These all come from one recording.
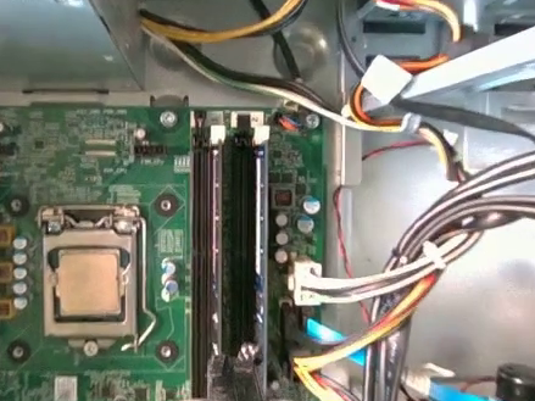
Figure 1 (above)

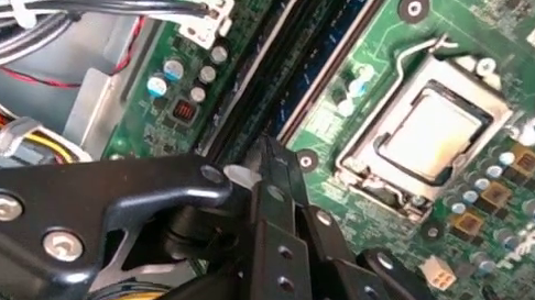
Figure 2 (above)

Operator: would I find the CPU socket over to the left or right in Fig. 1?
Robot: left
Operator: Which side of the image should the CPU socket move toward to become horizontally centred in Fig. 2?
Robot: left
